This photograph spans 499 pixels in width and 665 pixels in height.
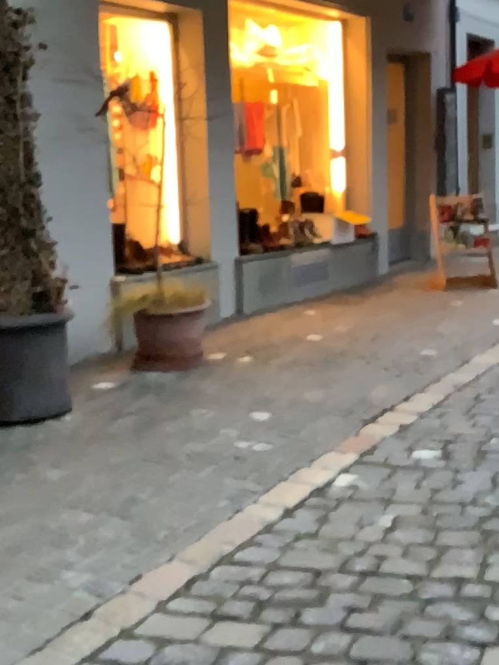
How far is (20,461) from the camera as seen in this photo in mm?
4411

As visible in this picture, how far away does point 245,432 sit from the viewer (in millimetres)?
4760

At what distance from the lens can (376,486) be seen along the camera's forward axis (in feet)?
13.3

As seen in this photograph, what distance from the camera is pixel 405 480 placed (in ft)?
13.4

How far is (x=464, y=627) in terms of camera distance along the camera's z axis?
9.37 ft

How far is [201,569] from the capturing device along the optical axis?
3.40 m

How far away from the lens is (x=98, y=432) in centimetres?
477

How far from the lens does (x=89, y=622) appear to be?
3.05 m

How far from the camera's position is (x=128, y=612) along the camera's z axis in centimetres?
311
